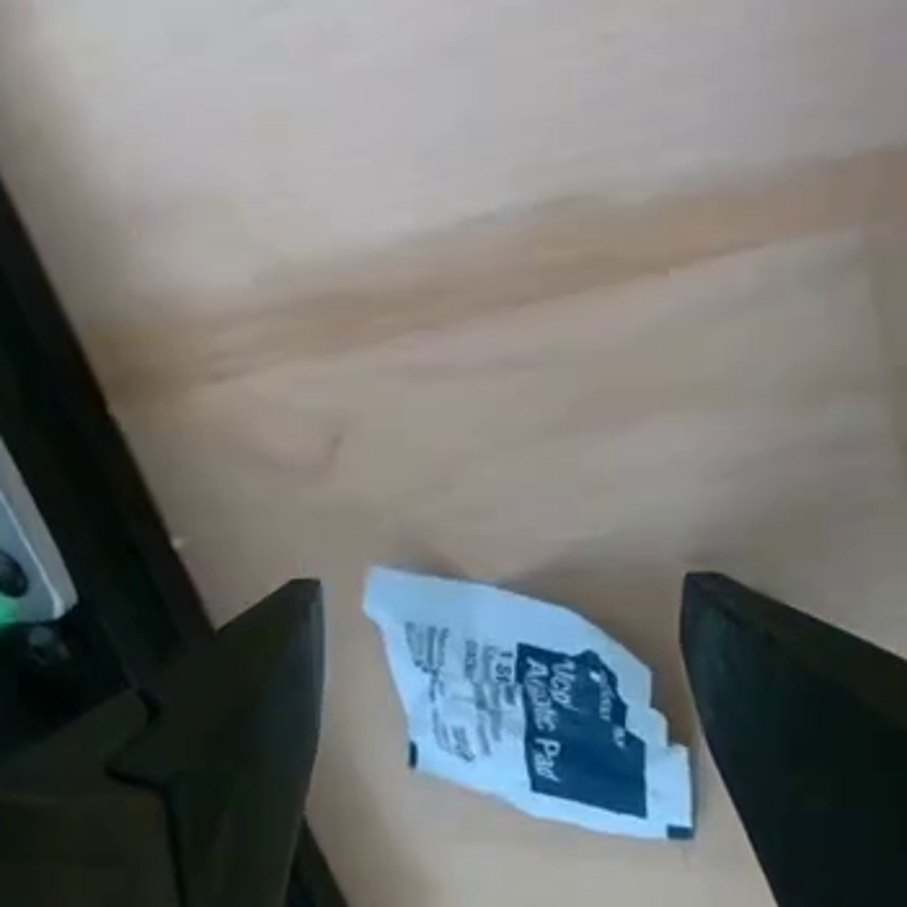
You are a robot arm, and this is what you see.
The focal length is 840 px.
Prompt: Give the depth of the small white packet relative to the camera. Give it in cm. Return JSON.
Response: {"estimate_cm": 13.1}

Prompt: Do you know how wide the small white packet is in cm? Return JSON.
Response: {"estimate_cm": 4.8}

